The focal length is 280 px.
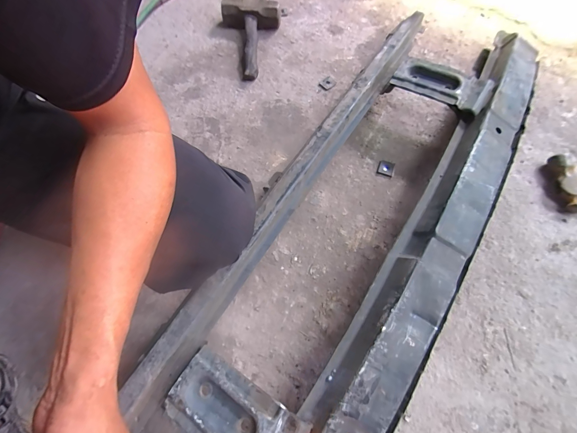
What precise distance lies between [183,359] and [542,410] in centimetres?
57.4

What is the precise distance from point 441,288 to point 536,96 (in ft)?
2.004

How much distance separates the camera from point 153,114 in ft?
0.840

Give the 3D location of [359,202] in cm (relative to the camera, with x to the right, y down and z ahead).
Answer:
(15.1, -3.1, 59.2)

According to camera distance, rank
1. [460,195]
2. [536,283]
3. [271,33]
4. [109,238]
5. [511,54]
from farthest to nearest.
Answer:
[271,33]
[511,54]
[536,283]
[460,195]
[109,238]

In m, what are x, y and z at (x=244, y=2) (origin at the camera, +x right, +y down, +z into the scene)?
(-0.117, -0.569, 0.741)

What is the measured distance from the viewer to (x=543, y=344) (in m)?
0.479

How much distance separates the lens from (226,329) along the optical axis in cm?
50.3

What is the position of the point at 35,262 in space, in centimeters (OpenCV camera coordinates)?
(-51.6, 9.4, 56.7)

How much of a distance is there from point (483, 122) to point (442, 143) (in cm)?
12.1

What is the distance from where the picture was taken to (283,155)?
2.072 ft

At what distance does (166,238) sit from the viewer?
31.9 centimetres

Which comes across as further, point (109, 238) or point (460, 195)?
point (460, 195)

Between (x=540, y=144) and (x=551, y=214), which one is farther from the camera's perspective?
(x=540, y=144)

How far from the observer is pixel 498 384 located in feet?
1.499

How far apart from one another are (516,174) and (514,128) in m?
0.121

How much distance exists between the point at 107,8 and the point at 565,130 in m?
0.892

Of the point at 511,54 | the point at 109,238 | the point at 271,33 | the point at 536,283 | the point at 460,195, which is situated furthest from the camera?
the point at 271,33

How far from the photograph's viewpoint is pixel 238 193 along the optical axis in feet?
1.159

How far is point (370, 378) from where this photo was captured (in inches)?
14.40

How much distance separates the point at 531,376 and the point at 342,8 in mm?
974

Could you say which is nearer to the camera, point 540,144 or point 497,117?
point 497,117

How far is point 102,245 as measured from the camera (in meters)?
0.238
